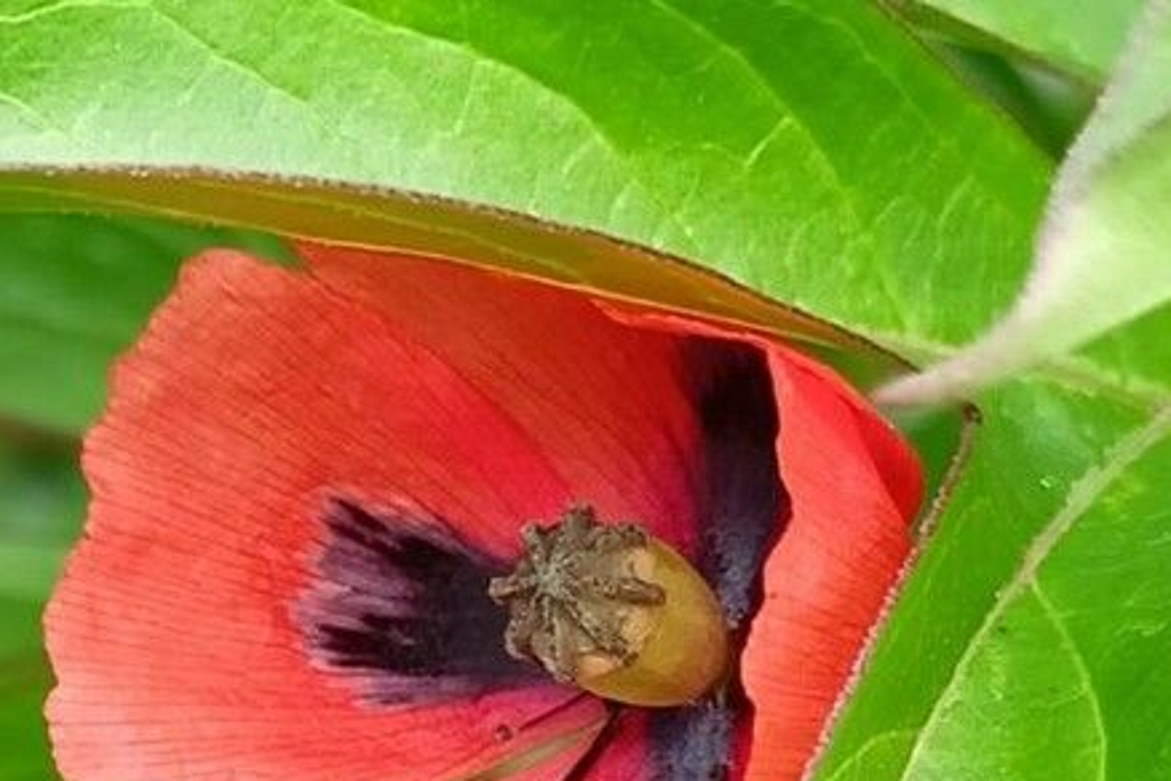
Report the depth value at the seed capsule. [centimetres] Leave out the unit.
Answer:
29.1
Tell me the distance between the camera and the red petal at (255, 517). [centimetres] Leave out the unit.
Answer:
29.6
Work out how far the surface at (987, 207) is from the camera's viewpoint. [centimetres] Leave out the unit.
Answer:
27.1
the surface at (458, 664) vs the surface at (848, 552), which is further away
Answer:
surface at (458, 664)
distance camera the red flower at (407, 675)
[centimetres] Leave out the unit.
Answer:
31.2
Quick one: depth of the surface at (675, 418) (centimetres)? Leave out the unit.
Answer:
29.7
The surface at (458, 664) is how far from the red petal at (255, 517) (centimetres)? Leave out the unit.
Answer:
2.6
